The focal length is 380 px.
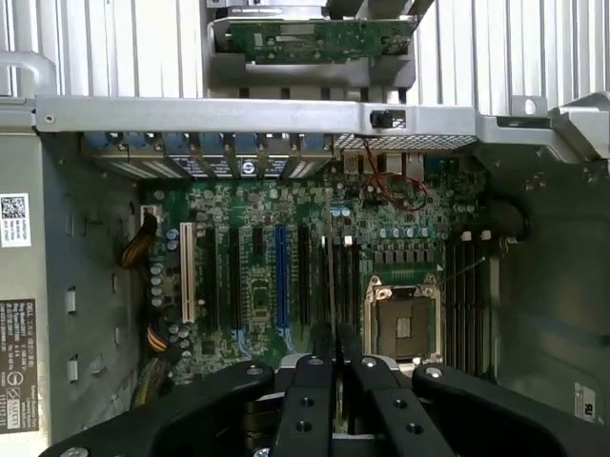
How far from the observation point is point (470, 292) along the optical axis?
370mm

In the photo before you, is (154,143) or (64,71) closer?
(154,143)

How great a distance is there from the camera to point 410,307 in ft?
1.19

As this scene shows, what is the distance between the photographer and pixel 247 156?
24.1 cm

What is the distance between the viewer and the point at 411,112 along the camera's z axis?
20.2 centimetres

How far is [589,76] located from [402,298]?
33.2 cm

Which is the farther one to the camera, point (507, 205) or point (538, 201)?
point (507, 205)

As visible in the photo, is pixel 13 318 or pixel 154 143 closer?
pixel 13 318

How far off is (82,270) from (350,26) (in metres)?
0.26

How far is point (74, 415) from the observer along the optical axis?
0.21 metres

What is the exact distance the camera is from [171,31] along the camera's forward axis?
0.35 meters

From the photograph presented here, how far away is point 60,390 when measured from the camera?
0.19m

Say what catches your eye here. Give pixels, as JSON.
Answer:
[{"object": "ram", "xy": [331, 294]}]

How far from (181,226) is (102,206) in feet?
0.25

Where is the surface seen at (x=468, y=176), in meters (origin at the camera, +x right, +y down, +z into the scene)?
(0.163, -0.056, 0.370)

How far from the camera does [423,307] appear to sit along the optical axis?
36.3 cm

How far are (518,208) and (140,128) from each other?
306mm

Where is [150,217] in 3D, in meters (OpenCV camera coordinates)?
(-0.116, -0.011, 0.280)
